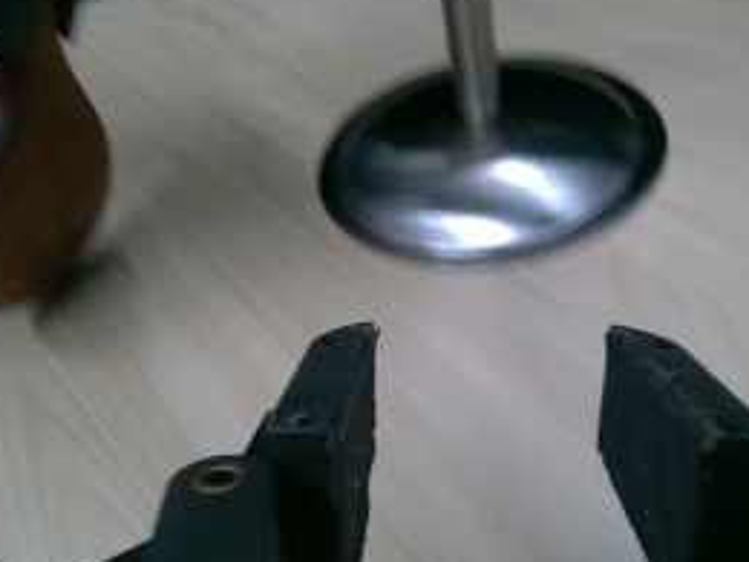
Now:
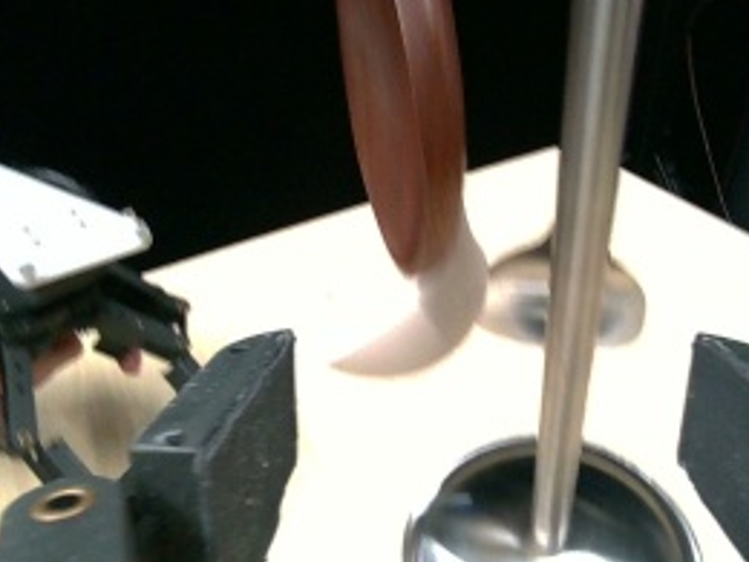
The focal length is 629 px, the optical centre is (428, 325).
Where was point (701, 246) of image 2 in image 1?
out of view
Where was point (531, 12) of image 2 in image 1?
out of view
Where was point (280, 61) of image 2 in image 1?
out of view
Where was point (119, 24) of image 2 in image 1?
out of view
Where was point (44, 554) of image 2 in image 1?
on the gripper
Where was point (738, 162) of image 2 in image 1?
out of view
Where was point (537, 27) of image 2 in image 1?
out of view
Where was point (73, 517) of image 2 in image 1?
on the gripper
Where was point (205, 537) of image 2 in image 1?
on the gripper
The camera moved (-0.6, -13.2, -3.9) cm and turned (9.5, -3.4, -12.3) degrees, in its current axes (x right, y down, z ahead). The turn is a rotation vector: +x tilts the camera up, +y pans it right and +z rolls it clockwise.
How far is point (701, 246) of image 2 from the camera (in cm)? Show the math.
In image 1: out of view, so can't triangulate
Estimated depth ~ 52.0 cm
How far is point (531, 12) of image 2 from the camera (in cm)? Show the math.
In image 1: out of view, so can't triangulate
Estimated depth ~ 129.5 cm
